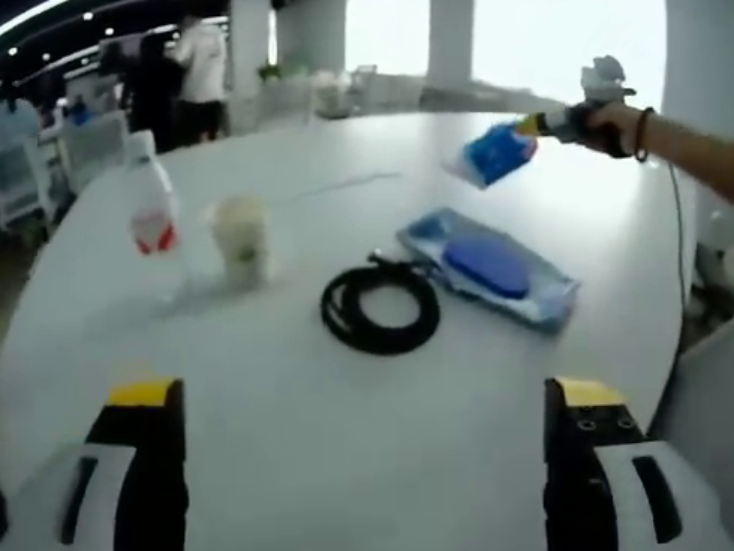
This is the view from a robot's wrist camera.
**Camera distance of point (x=195, y=440)? No need to be exact.**
18 centimetres.

**What depth would a depth sensor at the camera report for point (x=577, y=56)? No need to be exact.**
147 centimetres.

**Depth to point (x=523, y=279), please. No need to be exact.**
32 centimetres.

**Checking: how far is point (x=153, y=319) from point (x=417, y=32)? No need to be exact.**
360 centimetres.

**Quick check: how far is point (x=577, y=56) from point (x=262, y=279)? No need to be exact.**
250 centimetres.

**I'd like the distance from the camera to point (x=417, y=32). No need to be exact.**
263 centimetres.

**At what distance from the camera does point (x=360, y=358) appear? No need to be exact.**
25 centimetres.

